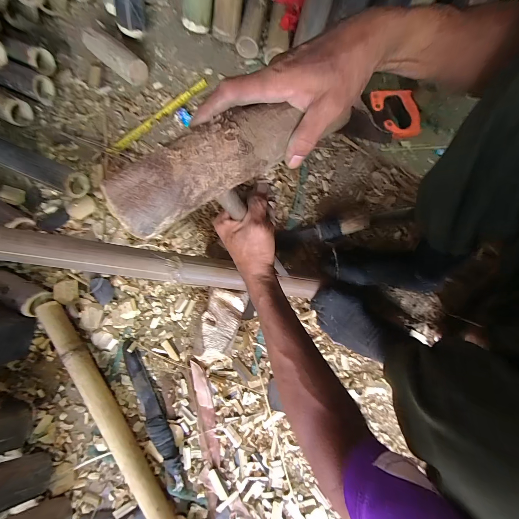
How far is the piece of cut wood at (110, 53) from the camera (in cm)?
61.2
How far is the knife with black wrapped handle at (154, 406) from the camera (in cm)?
49.4
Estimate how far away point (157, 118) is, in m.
0.61
